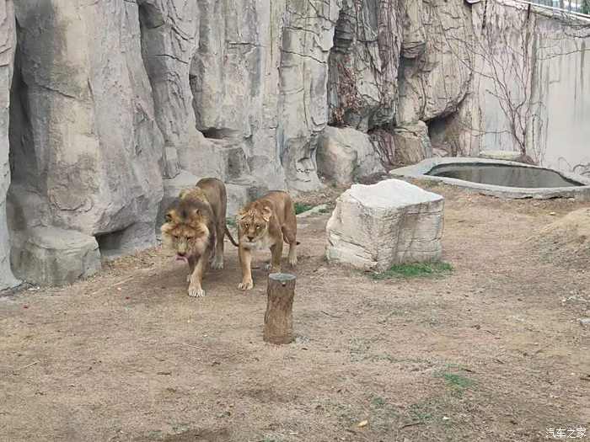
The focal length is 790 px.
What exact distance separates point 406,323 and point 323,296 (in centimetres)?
101

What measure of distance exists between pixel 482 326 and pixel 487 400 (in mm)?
1595

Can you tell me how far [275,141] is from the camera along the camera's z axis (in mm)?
12641

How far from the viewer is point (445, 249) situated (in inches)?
359

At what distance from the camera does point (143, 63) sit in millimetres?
9547

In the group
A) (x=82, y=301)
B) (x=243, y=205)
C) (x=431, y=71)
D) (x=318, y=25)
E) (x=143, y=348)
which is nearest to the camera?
(x=143, y=348)

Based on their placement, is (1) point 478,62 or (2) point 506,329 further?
(1) point 478,62

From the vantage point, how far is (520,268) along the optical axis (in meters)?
8.20

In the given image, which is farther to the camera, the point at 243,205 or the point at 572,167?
the point at 572,167

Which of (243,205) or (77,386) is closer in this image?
(77,386)

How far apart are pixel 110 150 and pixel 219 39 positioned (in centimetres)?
387

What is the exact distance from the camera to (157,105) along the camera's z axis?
990 cm

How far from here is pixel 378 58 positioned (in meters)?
17.0

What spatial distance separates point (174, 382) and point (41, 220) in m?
3.47

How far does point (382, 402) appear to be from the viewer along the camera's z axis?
452 cm

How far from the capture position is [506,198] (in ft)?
44.3

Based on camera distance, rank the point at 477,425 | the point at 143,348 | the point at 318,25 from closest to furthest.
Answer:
1. the point at 477,425
2. the point at 143,348
3. the point at 318,25

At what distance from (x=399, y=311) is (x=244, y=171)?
5443 mm

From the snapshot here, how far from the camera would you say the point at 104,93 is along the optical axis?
7.88m

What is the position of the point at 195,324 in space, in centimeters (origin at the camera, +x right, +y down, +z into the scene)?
(-76, 79, 601)

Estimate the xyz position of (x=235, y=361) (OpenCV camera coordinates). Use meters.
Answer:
(-0.39, 0.92, 5.14)

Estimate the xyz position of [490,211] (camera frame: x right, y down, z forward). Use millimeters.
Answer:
(3009, -142, 12148)

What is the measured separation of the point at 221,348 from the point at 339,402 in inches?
46.7
